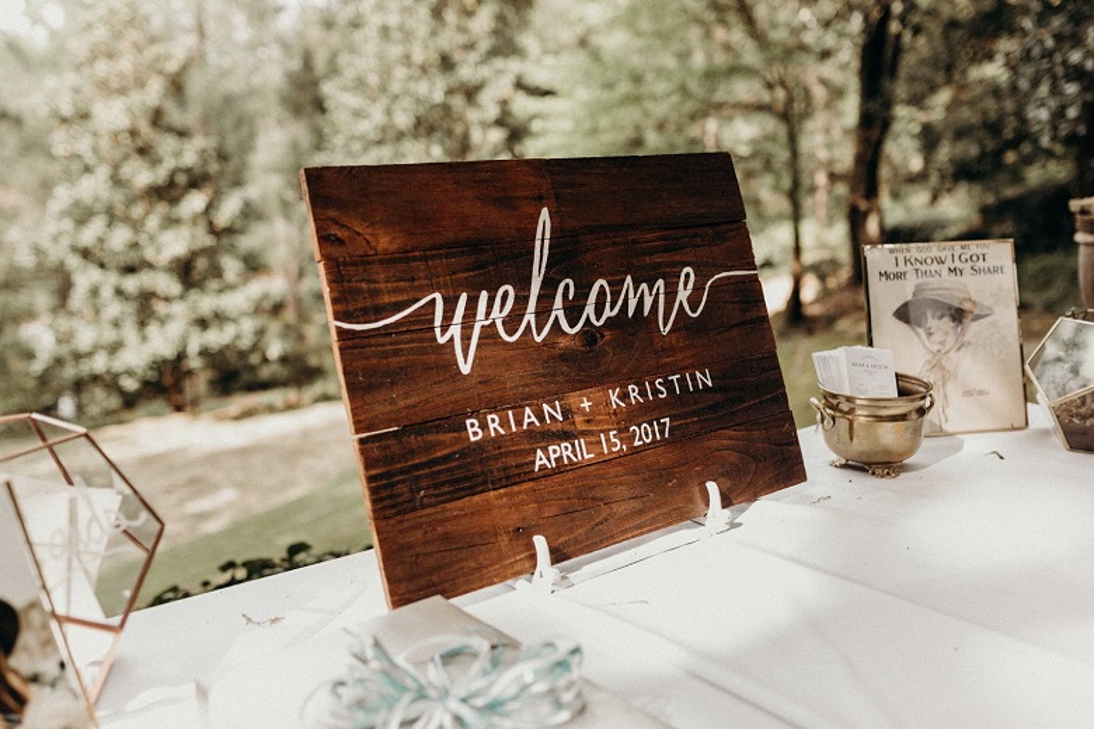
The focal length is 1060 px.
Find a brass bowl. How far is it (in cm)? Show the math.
Location: (875, 425)
Edge pixels: (825, 436), (933, 405)
Span in pixels = √((933 - 825)² + (436 - 405)²) = 112 px
Actual span ≈ 15.3 cm
Depth = focal length × actual span / span in pixels = 1060 × 15.3 / 112 = 144.8 cm
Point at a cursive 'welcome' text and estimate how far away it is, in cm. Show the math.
Location: (557, 313)
Edge pixels: (338, 325), (755, 271)
Span in pixels = √((755 - 338)² + (325 - 271)²) = 420 px
Actual span ≈ 51.2 cm
Depth = focal length × actual span / span in pixels = 1060 × 51.2 / 420 = 129.2 cm
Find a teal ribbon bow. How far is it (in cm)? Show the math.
Location: (455, 689)
Edge pixels: (314, 697), (578, 680)
Span in pixels = √((578 - 314)² + (697 - 680)²) = 265 px
Actual span ≈ 22.0 cm
Depth = focal length × actual span / span in pixels = 1060 × 22.0 / 265 = 88.0 cm
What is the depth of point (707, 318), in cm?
139.6
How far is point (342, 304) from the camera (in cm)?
114.1
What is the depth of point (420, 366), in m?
1.18
